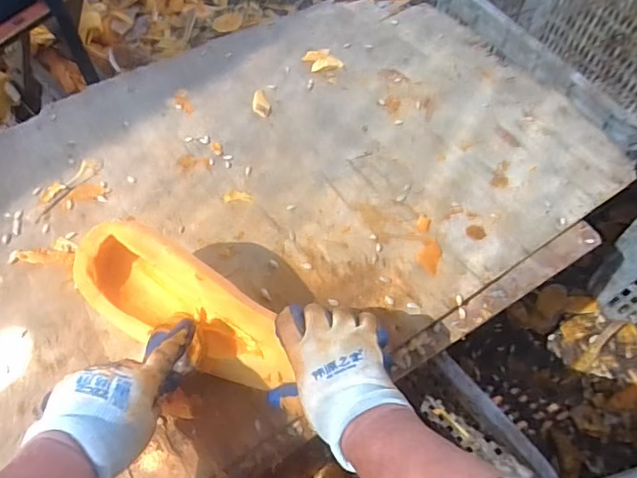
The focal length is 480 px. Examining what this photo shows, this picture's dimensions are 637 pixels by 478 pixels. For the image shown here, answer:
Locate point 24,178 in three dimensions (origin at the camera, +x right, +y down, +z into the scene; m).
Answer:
(-0.423, -0.086, 0.657)

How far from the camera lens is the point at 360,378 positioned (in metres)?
0.412

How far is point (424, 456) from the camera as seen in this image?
34.1 centimetres

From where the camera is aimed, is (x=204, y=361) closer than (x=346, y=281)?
Yes

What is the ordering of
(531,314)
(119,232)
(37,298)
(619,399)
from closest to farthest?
(119,232) → (37,298) → (619,399) → (531,314)

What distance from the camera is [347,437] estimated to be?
1.266 feet

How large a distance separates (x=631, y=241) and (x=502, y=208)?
28.7 cm

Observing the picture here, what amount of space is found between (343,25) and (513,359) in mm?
664

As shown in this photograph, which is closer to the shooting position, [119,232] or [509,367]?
[119,232]

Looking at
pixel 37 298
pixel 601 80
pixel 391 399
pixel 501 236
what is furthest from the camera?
pixel 601 80

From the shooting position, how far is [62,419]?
350mm

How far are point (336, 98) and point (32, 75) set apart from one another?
2.549ft

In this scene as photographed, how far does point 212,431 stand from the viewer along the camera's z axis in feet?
1.574

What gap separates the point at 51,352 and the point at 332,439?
334mm

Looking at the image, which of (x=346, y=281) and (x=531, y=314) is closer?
(x=346, y=281)

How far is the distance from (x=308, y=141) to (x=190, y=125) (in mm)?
184

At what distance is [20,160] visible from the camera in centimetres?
67.9

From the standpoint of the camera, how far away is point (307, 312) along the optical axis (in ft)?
1.497

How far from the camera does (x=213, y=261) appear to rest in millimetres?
578

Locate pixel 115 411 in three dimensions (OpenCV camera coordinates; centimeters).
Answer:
(-15.9, 13.5, 36.3)

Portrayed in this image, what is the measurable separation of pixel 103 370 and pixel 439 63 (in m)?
0.690

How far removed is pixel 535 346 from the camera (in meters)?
0.873

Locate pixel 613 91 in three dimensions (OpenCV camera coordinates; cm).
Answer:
(70.4, -35.5, 121.5)
